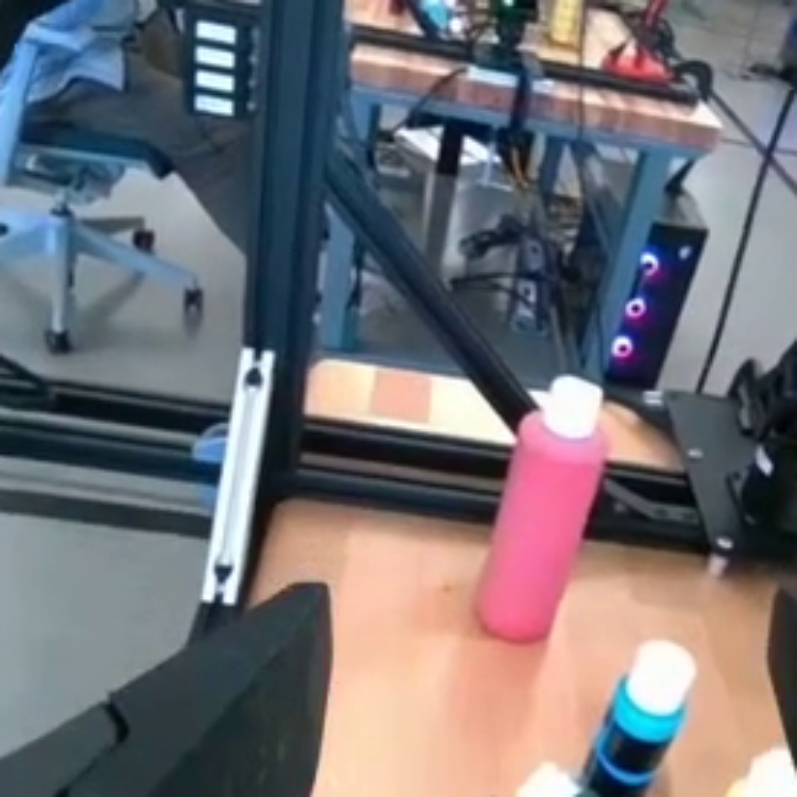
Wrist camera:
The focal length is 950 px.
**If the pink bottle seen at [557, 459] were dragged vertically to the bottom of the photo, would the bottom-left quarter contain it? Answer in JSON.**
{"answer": "no"}

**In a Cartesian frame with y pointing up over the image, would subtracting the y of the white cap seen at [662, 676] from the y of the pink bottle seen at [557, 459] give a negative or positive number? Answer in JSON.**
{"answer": "positive"}

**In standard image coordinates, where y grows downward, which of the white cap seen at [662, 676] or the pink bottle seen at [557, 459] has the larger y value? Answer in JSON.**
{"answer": "the white cap"}

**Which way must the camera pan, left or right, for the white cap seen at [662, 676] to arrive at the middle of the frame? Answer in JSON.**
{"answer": "right"}

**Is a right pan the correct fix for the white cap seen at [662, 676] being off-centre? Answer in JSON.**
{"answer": "yes"}

